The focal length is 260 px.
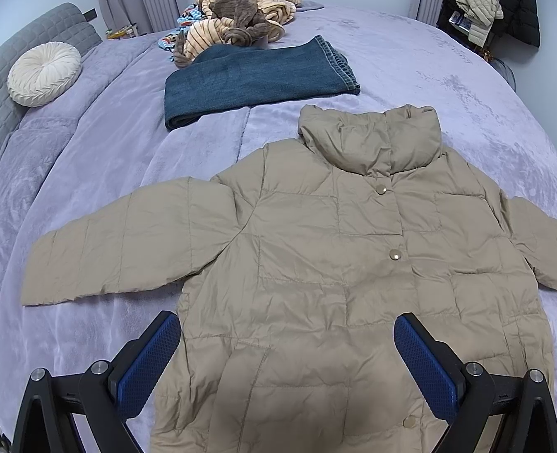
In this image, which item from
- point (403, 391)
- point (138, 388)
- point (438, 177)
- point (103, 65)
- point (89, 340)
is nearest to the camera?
point (138, 388)

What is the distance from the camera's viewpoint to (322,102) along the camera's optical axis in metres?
0.485

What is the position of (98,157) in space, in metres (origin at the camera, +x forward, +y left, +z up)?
(0.439, 0.388, 0.154)

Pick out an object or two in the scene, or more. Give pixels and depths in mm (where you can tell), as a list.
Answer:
- beige quilted puffer jacket [324, 271]: 298 mm
- round white cushion [44, 74]
- lavender bed [427, 65]: 604 mm

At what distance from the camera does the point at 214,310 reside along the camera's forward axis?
10.78 inches

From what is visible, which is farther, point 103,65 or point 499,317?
point 103,65

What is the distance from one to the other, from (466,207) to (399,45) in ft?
2.410

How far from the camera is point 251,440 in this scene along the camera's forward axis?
0.196 m

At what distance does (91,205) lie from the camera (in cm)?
38.2

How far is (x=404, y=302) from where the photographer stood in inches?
10.08

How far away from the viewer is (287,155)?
373 millimetres

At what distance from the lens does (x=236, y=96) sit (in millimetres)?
486

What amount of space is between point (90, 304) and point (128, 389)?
1.090 feet

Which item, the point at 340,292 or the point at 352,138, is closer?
the point at 340,292

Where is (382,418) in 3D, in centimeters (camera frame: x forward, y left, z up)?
(19.1, -10.5, -19.5)

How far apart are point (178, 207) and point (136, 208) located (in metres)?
0.070

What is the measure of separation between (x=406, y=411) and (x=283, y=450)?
135mm

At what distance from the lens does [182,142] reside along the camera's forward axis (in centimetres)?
44.4
